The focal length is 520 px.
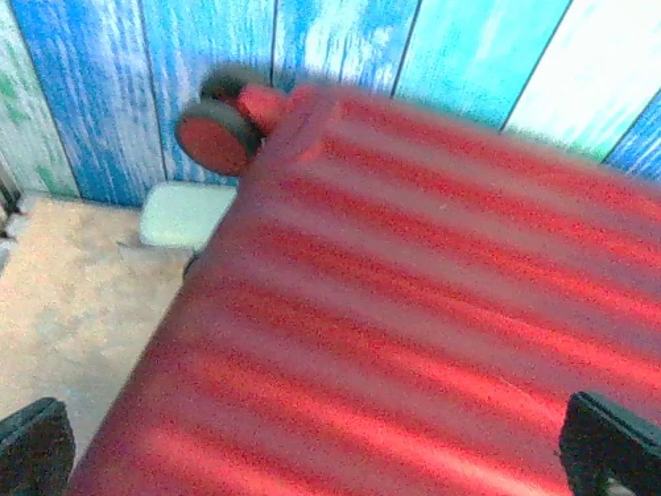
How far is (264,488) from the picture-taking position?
0.17 meters

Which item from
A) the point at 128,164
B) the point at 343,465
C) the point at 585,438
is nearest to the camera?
the point at 585,438

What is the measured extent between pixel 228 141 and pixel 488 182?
14.6cm

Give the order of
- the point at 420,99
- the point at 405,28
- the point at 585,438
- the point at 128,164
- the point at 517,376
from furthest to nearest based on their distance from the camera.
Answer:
the point at 128,164, the point at 420,99, the point at 405,28, the point at 517,376, the point at 585,438

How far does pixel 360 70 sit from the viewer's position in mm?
387

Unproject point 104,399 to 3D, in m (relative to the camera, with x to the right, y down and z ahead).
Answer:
(-0.182, 0.122, 0.407)

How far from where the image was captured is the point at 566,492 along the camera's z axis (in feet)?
0.59

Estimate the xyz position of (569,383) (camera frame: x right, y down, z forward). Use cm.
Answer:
(9.3, 5.3, 20.3)

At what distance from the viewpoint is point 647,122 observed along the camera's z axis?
404mm

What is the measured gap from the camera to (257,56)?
380 mm

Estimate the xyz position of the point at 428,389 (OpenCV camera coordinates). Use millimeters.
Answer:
(36, 53, 194)

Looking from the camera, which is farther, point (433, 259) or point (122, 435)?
point (433, 259)

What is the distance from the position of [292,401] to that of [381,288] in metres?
0.06

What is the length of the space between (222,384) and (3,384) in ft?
1.04

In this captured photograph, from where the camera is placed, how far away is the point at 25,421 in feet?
0.26

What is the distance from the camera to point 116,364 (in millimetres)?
424

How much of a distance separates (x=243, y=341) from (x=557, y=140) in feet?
1.12

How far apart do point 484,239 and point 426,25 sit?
0.19 meters

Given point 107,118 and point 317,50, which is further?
point 107,118

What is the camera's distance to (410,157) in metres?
0.26

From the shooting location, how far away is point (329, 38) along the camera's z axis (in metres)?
0.37

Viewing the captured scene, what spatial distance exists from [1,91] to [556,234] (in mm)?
436

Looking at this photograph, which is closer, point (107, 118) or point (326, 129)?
point (326, 129)
